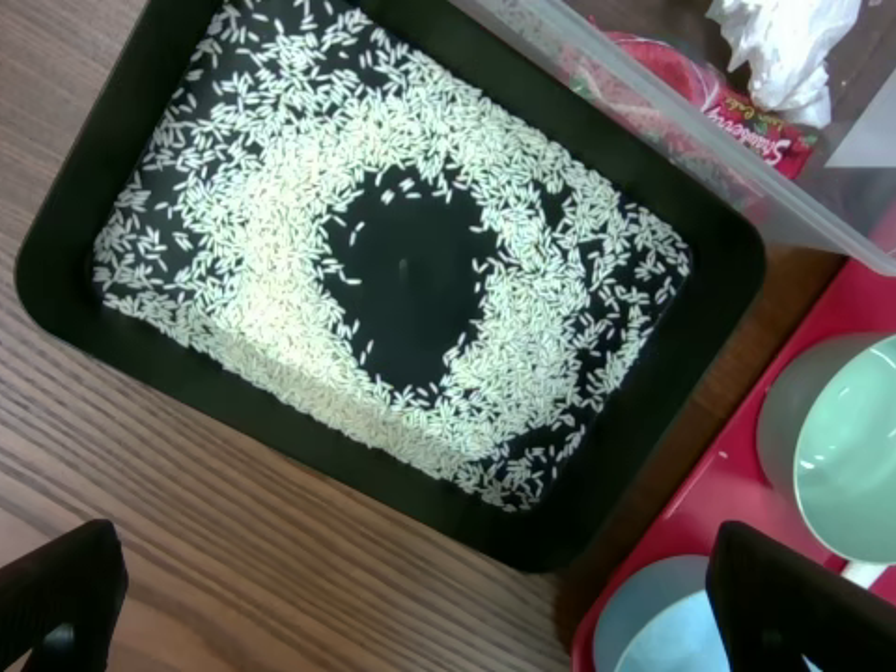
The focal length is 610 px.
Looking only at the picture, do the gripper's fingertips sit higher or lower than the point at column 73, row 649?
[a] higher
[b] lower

a

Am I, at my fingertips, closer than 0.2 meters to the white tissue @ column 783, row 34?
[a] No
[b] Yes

a

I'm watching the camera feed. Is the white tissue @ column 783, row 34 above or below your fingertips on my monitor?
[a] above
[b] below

a

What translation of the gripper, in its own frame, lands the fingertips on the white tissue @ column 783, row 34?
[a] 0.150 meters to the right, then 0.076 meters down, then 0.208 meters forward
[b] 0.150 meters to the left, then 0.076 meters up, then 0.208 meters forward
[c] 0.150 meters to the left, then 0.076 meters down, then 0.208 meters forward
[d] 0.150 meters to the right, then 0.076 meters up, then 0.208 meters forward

d

